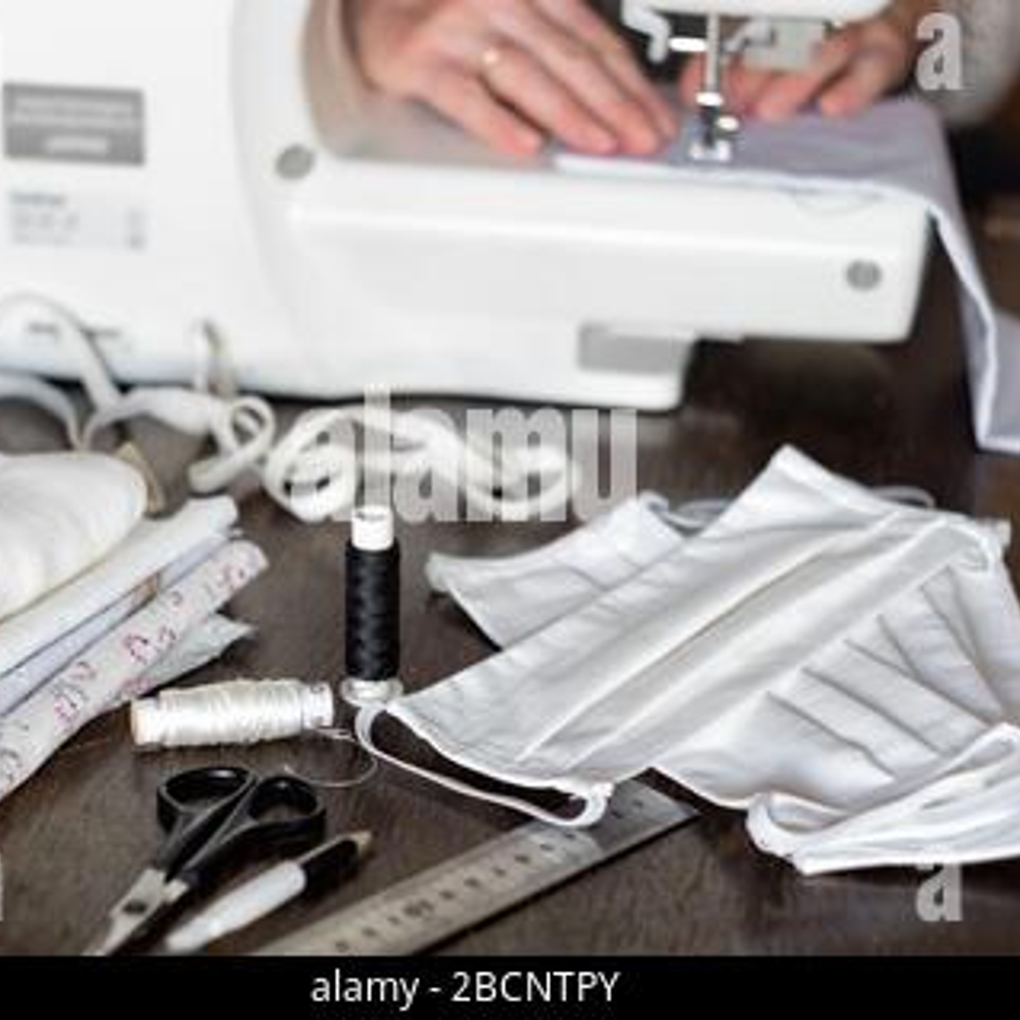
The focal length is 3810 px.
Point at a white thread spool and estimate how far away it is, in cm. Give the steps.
Location: (231, 714)
Edges: (132, 724), (334, 705)
Size in pixels = sqrt((334 - 132)^2 + (724 - 705)^2) = 203 px
Actual size: about 5.9 cm
Distance = focal length * actual size / size in pixels = 3810 * 5.9 / 203 = 110.7 cm
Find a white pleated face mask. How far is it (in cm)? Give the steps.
Location: (685, 637)
Edges: (366, 740), (973, 522)
Size in pixels = sqrt((973 - 366)^2 + (740 - 522)^2) = 645 px
Actual size: about 19.7 cm
Distance = focal length * actual size / size in pixels = 3810 * 19.7 / 645 = 116.4 cm
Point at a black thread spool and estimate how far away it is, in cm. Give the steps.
Location: (372, 609)
Edges: (372, 701), (375, 506)
Size in pixels = sqrt((375 - 372)^2 + (701 - 506)^2) = 195 px
Actual size: about 5.8 cm
Distance = focal length * actual size / size in pixels = 3810 * 5.8 / 195 = 113.3 cm
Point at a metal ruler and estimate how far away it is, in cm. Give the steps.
Location: (484, 880)
Edges: (257, 954), (685, 807)
Size in pixels = sqrt((685 - 257)^2 + (954 - 807)^2) = 453 px
Actual size: about 12.4 cm
Distance = focal length * actual size / size in pixels = 3810 * 12.4 / 453 = 104.3 cm
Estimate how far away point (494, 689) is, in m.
1.146
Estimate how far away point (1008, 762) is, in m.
1.068
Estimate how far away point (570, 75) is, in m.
1.365
